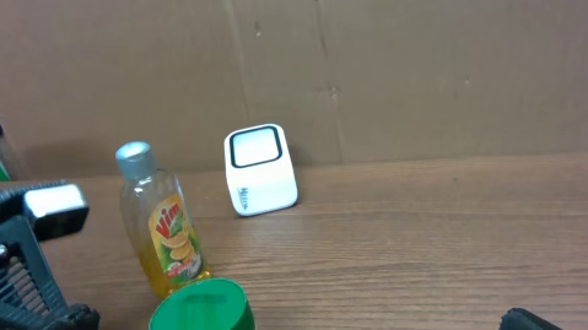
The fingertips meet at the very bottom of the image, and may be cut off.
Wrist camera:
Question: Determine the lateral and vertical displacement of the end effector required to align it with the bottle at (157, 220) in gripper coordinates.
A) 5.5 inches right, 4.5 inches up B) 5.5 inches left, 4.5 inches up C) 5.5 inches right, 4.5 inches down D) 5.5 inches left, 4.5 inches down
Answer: D

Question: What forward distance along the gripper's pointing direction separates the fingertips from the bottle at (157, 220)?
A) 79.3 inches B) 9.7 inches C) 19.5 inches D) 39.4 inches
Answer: B

